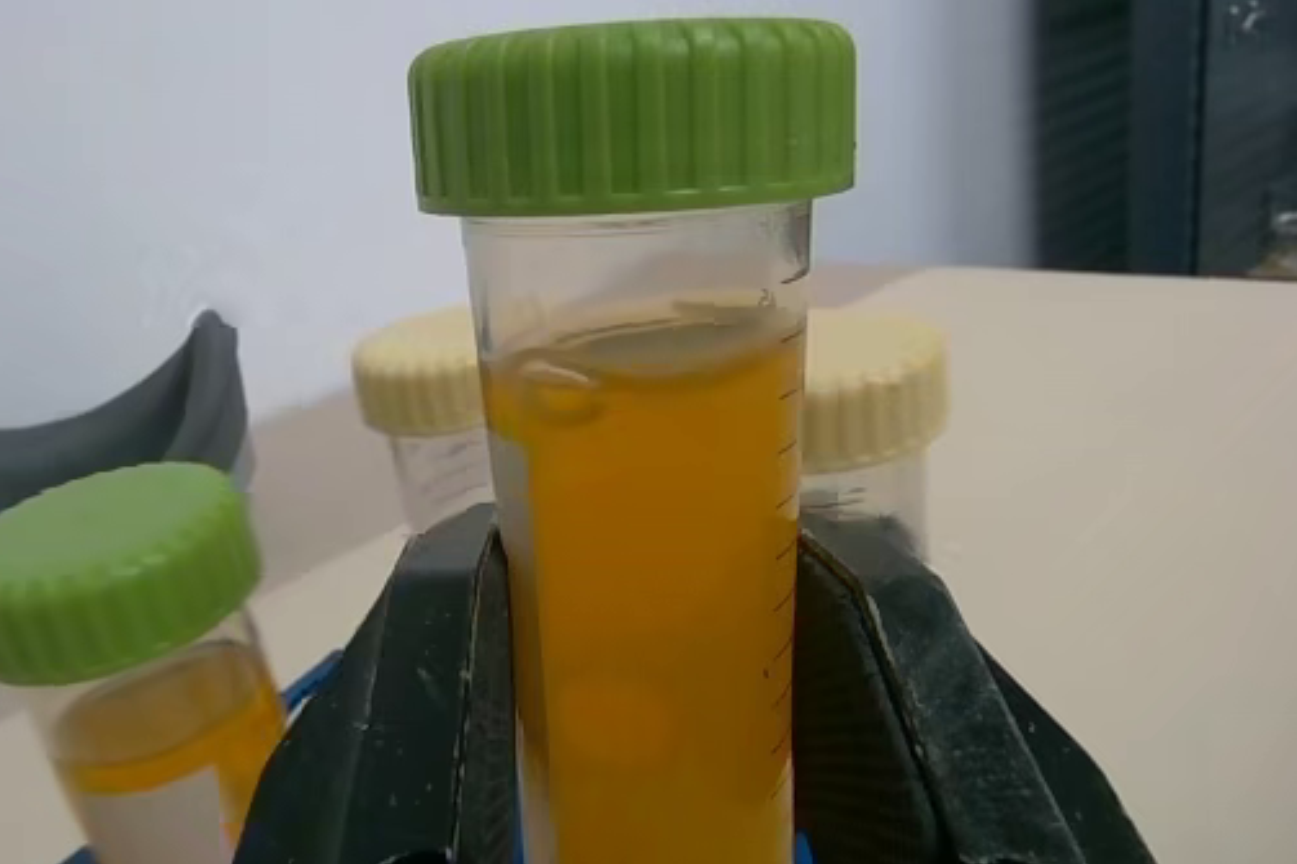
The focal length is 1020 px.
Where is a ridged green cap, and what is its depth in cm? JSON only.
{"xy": [614, 117], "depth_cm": 6.4}
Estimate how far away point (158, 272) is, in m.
0.510
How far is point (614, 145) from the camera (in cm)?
6.5
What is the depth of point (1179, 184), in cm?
98.6
